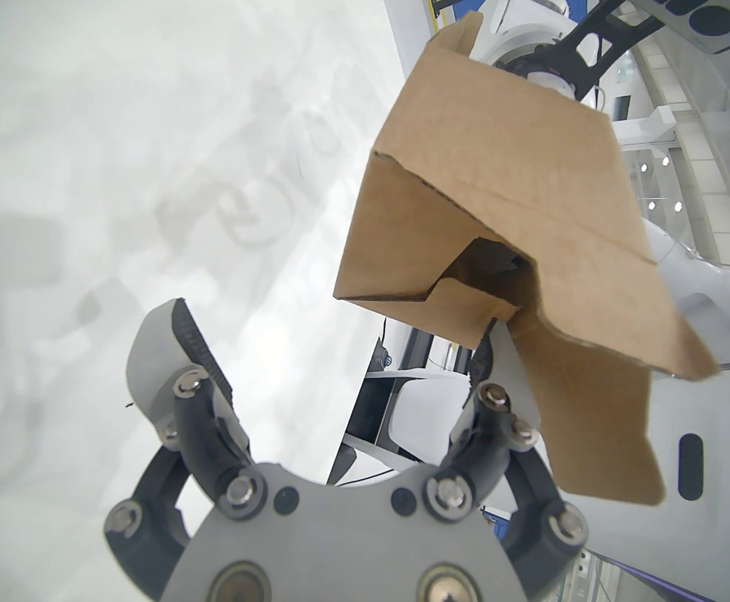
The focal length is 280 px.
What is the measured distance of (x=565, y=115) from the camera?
9.2 cm

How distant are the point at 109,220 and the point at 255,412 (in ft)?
0.653

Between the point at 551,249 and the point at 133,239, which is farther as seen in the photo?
the point at 133,239

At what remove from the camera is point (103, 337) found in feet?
0.497

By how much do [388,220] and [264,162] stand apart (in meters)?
0.219

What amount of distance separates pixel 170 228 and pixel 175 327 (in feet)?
0.421

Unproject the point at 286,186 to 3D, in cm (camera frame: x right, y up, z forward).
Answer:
(-7.8, 11.5, 27.4)

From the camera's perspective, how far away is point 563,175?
74 mm

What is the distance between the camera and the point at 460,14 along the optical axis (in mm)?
2153

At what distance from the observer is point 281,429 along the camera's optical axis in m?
0.294

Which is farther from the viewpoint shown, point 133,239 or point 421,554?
point 133,239

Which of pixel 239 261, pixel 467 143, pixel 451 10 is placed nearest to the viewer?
pixel 467 143

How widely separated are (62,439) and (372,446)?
641 mm

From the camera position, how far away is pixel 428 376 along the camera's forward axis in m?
0.642

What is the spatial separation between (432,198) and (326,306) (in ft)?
0.953

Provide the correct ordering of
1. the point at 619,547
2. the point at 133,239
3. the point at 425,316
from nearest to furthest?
1. the point at 425,316
2. the point at 133,239
3. the point at 619,547

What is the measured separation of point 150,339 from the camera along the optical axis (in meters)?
0.086

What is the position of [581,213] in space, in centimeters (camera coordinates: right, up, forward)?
(5.4, 2.2, 6.9)

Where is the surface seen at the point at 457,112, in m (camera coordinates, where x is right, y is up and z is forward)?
(0.025, 0.051, 0.075)

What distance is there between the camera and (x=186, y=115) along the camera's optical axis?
18.5cm

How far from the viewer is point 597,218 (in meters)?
0.070

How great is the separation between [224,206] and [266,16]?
0.183 metres

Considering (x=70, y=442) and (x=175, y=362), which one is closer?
(x=175, y=362)
